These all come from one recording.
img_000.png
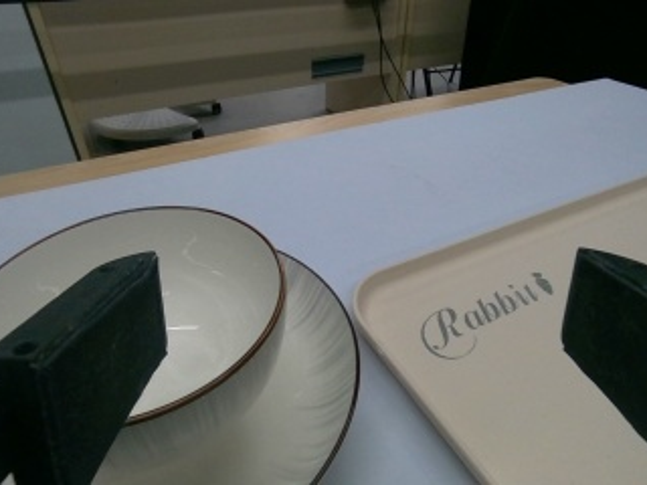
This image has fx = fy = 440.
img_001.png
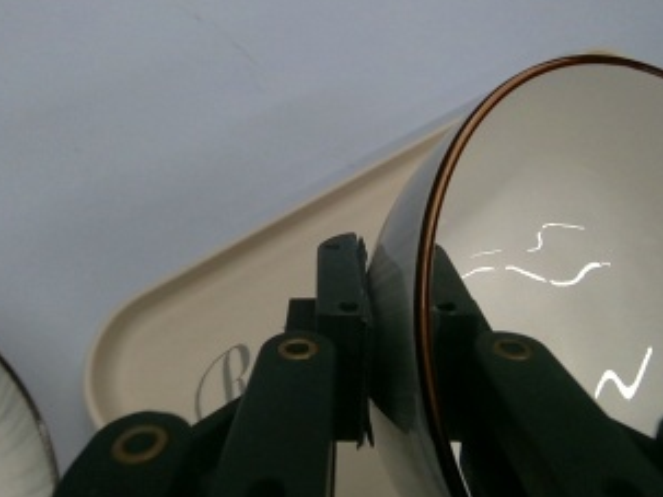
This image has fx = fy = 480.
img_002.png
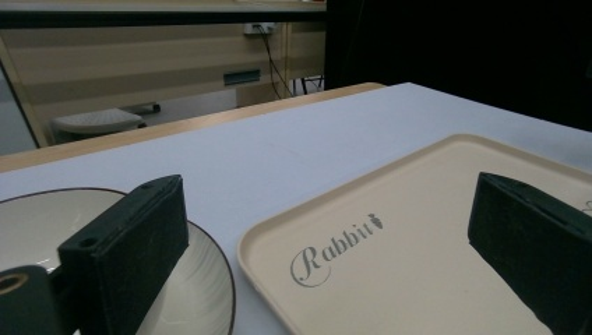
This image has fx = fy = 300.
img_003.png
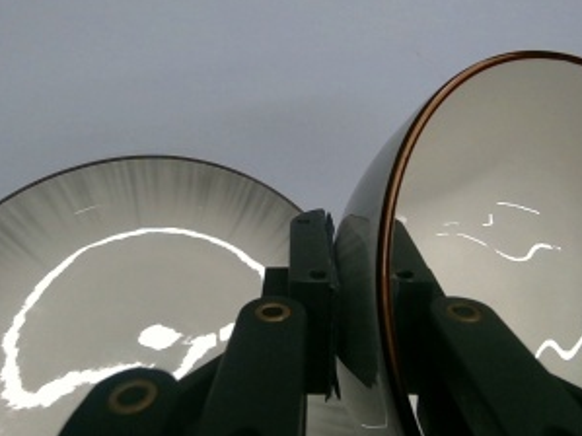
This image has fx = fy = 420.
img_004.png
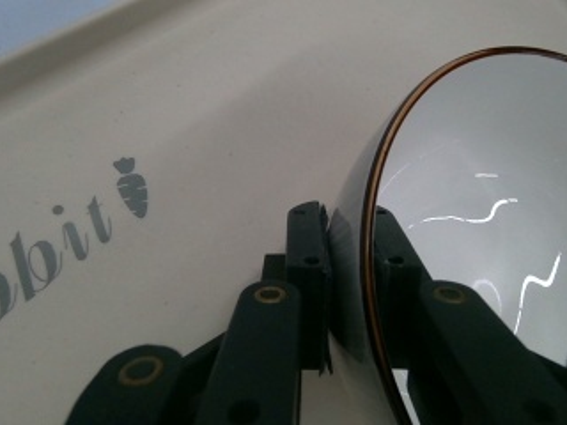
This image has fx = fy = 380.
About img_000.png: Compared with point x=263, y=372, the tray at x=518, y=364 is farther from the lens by 71 millimeters.
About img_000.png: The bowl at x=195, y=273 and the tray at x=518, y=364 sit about 165 millimeters from each other.
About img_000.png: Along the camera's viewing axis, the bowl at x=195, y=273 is 200 millimeters out.
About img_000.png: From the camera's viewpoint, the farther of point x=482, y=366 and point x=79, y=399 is point x=482, y=366.
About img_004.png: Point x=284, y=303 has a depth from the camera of 68 millimeters.
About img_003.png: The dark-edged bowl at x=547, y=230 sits 114 millimeters from the camera.
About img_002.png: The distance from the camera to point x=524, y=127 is 485 millimeters.
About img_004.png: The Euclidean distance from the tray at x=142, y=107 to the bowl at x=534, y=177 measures 124 millimeters.
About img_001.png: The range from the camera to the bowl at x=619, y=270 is 111 millimeters.
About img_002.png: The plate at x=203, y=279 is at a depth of 186 millimeters.
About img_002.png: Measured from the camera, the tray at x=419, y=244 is 241 millimeters away.
